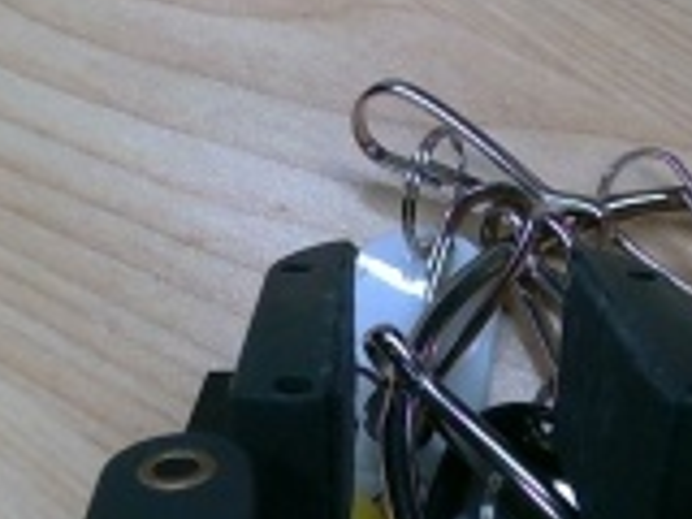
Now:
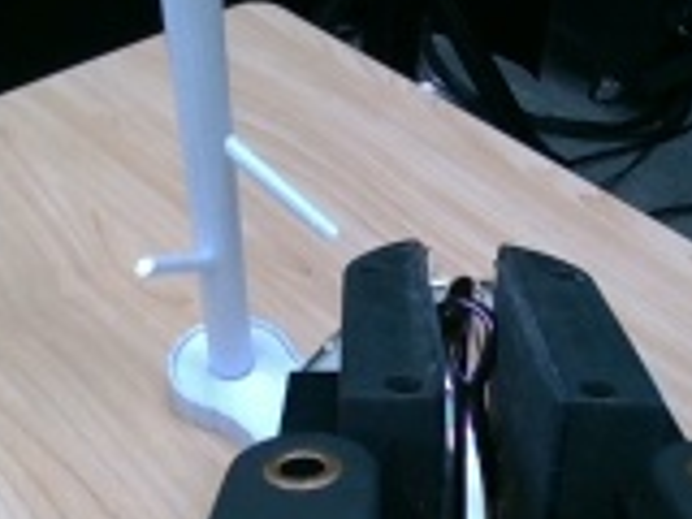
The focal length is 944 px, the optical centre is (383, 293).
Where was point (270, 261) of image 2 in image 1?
out of view
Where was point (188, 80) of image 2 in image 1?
out of view
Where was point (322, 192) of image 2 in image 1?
out of view
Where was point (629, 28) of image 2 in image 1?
out of view
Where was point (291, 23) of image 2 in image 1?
out of view
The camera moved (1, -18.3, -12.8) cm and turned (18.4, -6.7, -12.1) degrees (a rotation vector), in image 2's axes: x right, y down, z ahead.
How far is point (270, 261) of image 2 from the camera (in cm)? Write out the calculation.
Match in image 1: out of view, so can't triangulate
Depth by eye ≈ 50.8 cm
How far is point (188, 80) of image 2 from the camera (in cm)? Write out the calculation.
Match in image 1: out of view, so can't triangulate
Depth by eye ≈ 32.7 cm
